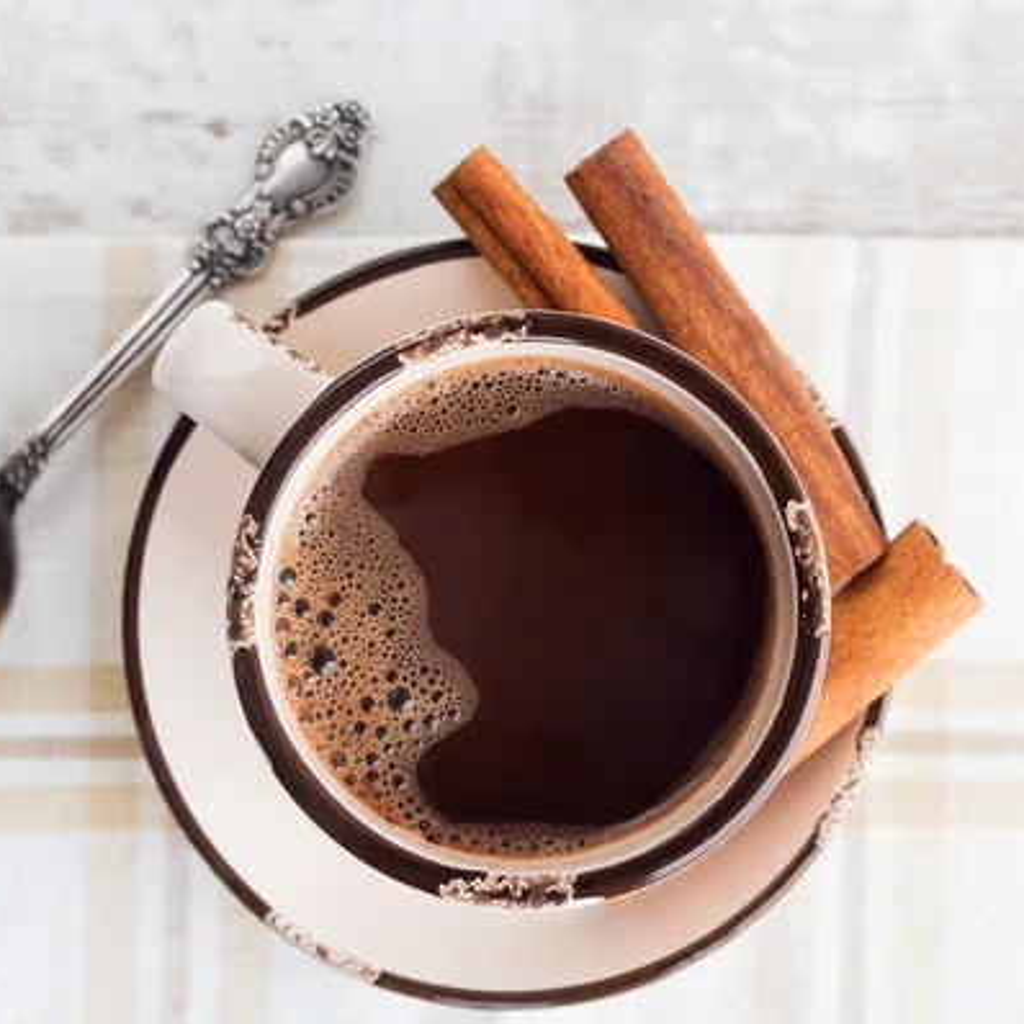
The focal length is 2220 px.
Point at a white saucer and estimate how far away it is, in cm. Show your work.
Position in the image: (294, 845)
Edges: (165, 448), (618, 989)
Apparent size = sqrt((618 - 165)^2 + (989 - 448)^2) = 706 px
Actual size: about 12.4 cm
Depth = focal length * actual size / apparent size = 2220 * 12.4 / 706 = 39.0 cm
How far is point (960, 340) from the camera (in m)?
0.428
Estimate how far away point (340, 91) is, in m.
0.440
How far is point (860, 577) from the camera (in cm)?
37.6
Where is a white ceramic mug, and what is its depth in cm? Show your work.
Position in the image: (289, 459)
Edges: (176, 335), (768, 788)
Apparent size = sqrt((768 - 176)^2 + (788 - 335)^2) = 745 px
Actual size: about 11.6 cm
Depth = focal length * actual size / apparent size = 2220 * 11.6 / 745 = 34.6 cm
